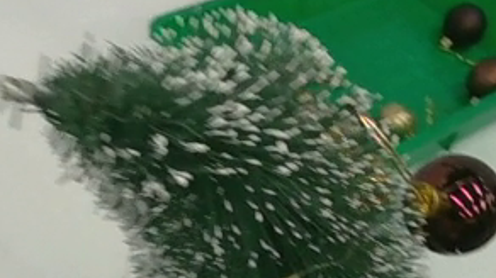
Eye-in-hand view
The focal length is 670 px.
- Hey, quick question: would the glossy ball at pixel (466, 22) be narrow enough for the gripper if the fingers open to 0.09 m?
- Yes.
- Which direction on screen, down or up, brings the brown bauble at pixel (493, 73) to the dark red bauble at pixel (466, 204)?
- Down.
- Which 3D move takes the glossy ball at pixel (466, 22) to the brown bauble at pixel (493, 73), stated as camera left/right, up/down and forward/back distances? In m, please.
- Right: 0.013 m; down: 0.067 m; back: 0.050 m.
